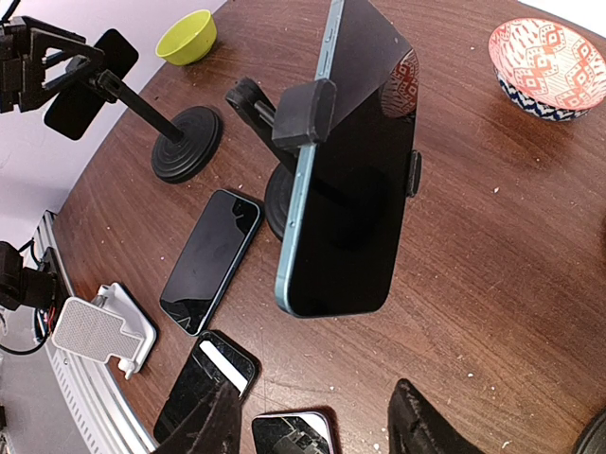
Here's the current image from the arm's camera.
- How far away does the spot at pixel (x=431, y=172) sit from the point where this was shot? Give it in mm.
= 266
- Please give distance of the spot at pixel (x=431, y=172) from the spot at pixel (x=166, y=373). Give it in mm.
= 331
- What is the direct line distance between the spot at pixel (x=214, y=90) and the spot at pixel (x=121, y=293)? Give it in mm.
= 303
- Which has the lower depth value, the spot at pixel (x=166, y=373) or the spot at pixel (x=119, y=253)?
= spot at pixel (x=166, y=373)
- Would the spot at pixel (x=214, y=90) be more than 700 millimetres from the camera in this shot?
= No.
